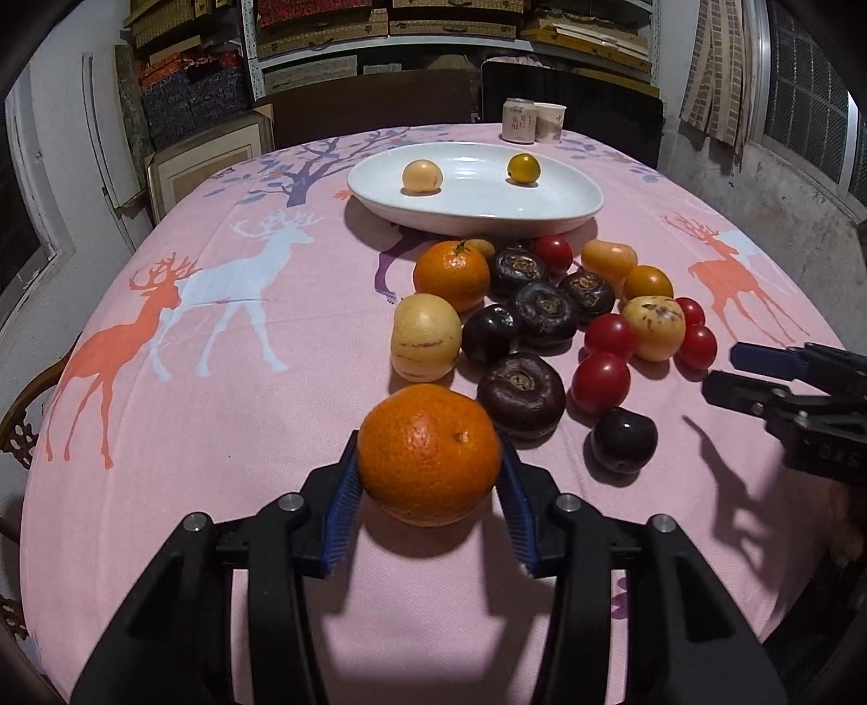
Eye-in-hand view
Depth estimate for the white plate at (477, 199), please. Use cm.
30.7

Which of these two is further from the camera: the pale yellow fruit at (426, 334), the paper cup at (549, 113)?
paper cup

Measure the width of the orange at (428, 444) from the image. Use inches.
1.7

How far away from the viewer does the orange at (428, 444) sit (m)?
0.090

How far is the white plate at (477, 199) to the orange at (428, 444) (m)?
0.288

